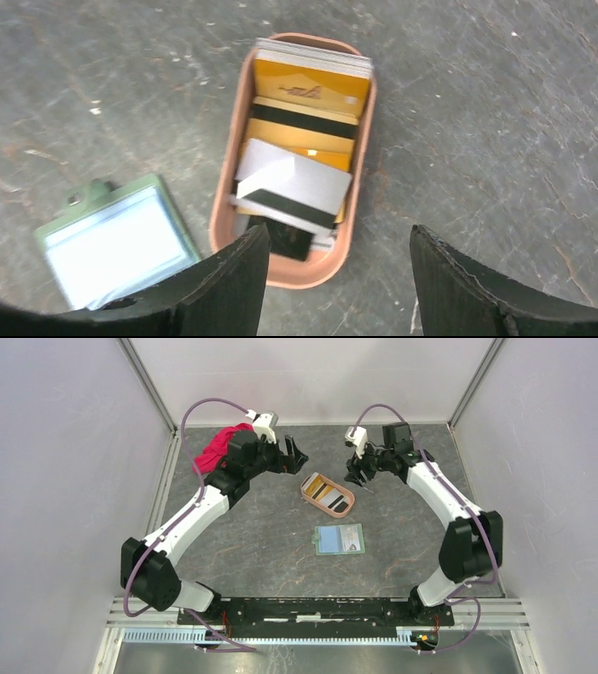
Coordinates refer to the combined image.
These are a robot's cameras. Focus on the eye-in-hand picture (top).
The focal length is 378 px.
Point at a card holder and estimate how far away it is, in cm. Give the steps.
Position in the image: (115, 241)
Endpoints: (50, 268), (176, 206)
Size in the image = √((176 − 50)² + (268 − 206)²) = 140 px
True size ≈ 10.5 cm
Depth = focal length × true size ÷ size in the image = 378 × 10.5 ÷ 140 = 28.4 cm
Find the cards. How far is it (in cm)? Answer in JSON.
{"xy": [302, 145], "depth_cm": 30.3}
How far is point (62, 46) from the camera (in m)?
0.32
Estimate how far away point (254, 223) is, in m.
0.30
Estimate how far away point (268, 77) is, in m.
0.29
